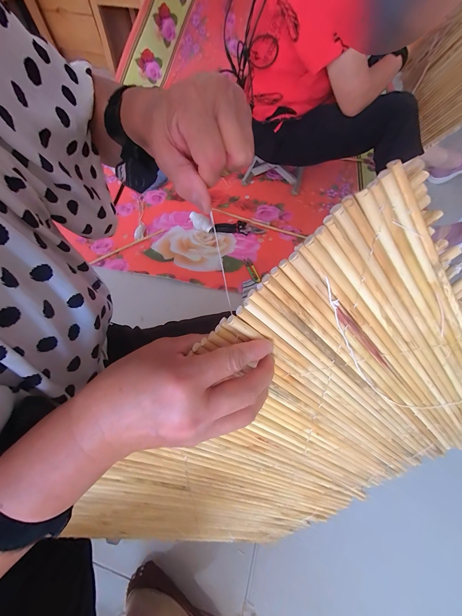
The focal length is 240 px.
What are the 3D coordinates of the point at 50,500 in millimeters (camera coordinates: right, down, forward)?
(-117, 124, 155)

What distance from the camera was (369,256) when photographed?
0.602 feet

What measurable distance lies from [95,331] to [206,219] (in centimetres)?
76.2

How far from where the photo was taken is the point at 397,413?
1.020 feet

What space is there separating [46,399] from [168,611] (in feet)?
1.573

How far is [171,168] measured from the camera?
0.183 metres

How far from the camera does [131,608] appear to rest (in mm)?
403

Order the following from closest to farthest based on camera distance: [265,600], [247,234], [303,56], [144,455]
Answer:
[144,455]
[265,600]
[303,56]
[247,234]

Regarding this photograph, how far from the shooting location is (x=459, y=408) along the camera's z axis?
1.091 ft

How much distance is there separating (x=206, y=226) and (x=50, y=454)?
2.930ft

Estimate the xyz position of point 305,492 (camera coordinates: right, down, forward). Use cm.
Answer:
(11.8, 29.1, 37.8)

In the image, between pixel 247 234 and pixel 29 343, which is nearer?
pixel 29 343

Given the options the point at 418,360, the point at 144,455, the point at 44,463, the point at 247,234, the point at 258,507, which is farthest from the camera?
the point at 247,234

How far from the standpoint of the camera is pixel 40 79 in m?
0.214

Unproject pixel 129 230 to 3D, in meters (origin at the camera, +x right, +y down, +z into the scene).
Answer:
(-0.419, -0.321, 0.994)

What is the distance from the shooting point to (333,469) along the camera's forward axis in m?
0.359

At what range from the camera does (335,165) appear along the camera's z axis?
4.089ft

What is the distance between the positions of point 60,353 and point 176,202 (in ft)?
3.244

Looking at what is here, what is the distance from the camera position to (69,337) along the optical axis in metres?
0.241

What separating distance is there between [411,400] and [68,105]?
0.506m

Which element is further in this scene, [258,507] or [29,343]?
[258,507]

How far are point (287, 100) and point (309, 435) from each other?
0.964 metres

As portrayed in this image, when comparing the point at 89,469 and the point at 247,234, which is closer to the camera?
the point at 89,469
